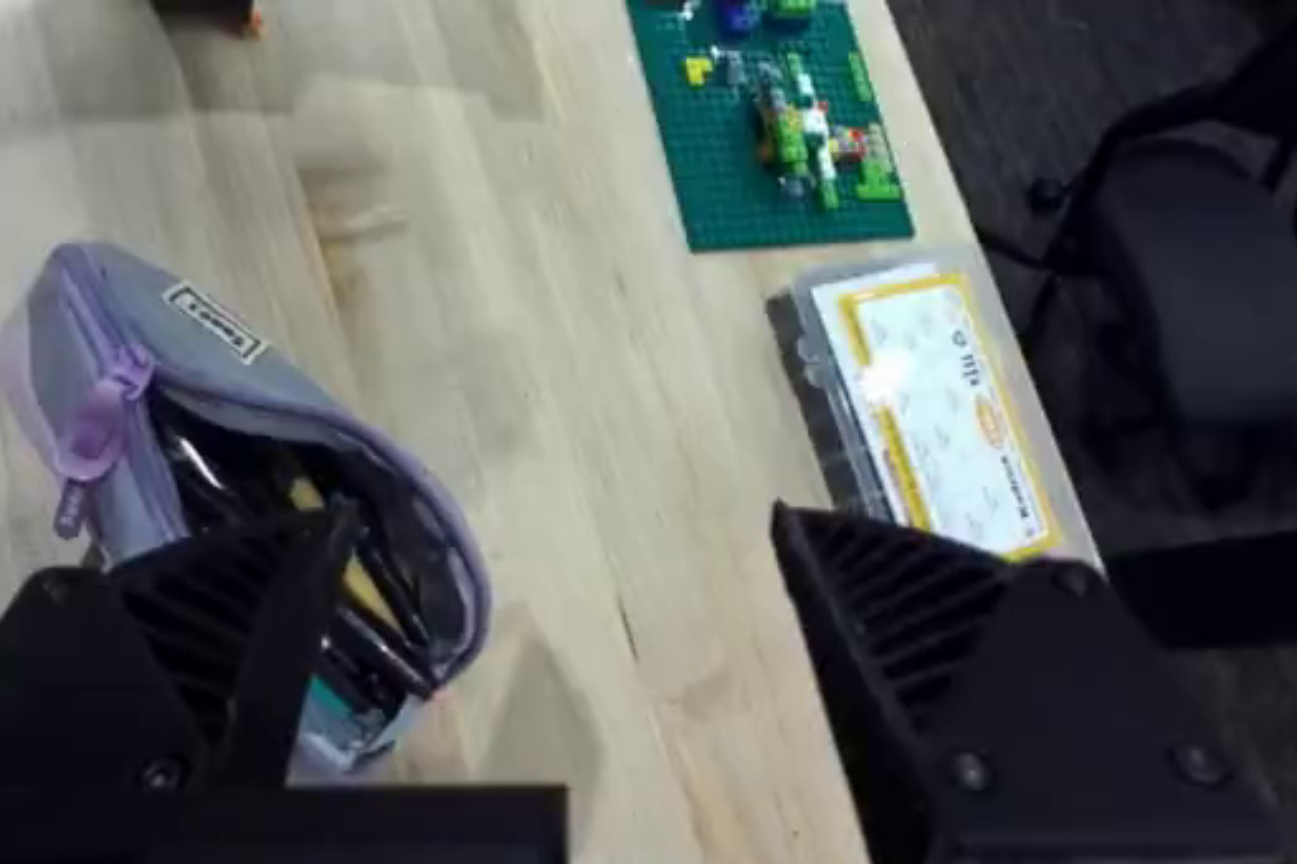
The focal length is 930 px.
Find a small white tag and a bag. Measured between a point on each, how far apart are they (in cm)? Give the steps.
Small white tag: pixel (181, 295), depth: about 34.0 cm
Bag: pixel (186, 432), depth: about 34.0 cm
Difference across the image: about 5.0 cm
Depth difference = 34.0 - 34.0 = 0.0 cm
Total distance = sqrt(difference across the image^2 + depth difference^2) = sqrt(5.0^2 + 0.0^2) = 5.0 cm
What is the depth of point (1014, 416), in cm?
51.0
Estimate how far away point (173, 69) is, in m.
0.419
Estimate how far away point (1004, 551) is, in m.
0.484
